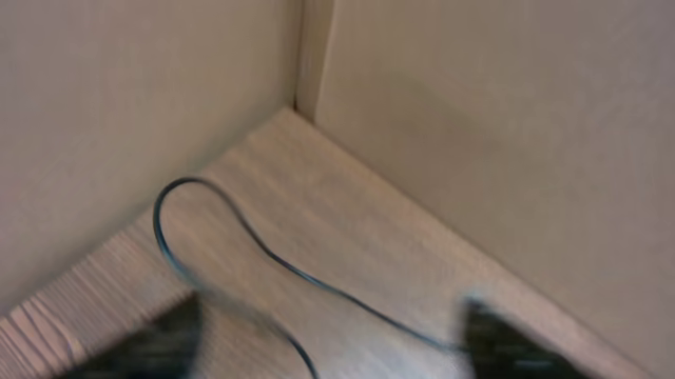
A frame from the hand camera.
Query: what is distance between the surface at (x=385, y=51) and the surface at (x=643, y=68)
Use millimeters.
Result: 211 mm
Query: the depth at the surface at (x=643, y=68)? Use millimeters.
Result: 229 mm
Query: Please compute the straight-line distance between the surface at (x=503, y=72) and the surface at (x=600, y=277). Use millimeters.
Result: 245 mm
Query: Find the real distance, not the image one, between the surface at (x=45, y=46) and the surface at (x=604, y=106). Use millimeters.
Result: 416 mm
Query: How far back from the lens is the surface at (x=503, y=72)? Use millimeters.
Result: 291 mm
